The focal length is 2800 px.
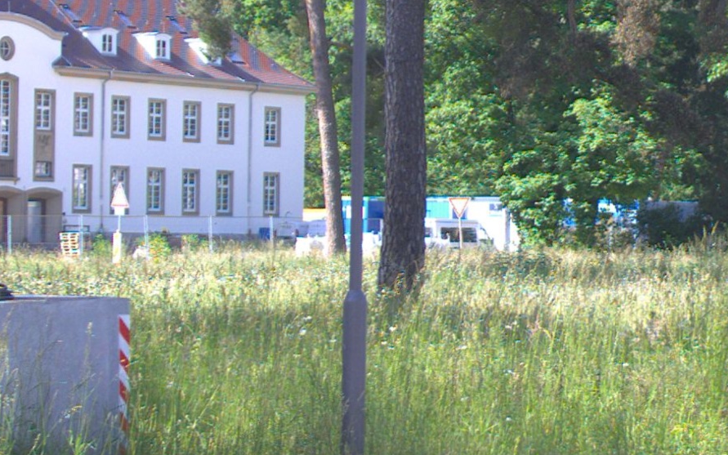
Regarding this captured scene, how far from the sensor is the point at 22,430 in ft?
38.9

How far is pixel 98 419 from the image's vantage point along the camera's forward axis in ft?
40.8

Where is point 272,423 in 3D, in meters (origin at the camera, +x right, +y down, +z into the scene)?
(-0.44, 0.94, 13.45)

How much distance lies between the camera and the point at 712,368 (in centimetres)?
1595

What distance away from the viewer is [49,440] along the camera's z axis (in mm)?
12158

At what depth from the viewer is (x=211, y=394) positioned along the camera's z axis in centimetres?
1453

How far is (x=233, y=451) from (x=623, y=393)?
250 cm

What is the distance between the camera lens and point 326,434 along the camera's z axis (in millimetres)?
13089

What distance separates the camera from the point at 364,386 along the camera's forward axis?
1317 cm

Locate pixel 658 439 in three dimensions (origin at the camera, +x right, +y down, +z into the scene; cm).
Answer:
(152, 109, 1443)

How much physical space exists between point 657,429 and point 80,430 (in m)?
3.46

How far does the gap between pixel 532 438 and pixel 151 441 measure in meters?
2.17

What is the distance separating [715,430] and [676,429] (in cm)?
27

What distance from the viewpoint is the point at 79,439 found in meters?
12.3

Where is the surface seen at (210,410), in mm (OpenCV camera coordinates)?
(-772, 915, 14105)

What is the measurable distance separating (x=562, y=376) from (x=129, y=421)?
3.62 meters

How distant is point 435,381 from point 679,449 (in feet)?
4.36

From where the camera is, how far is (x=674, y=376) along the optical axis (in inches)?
609
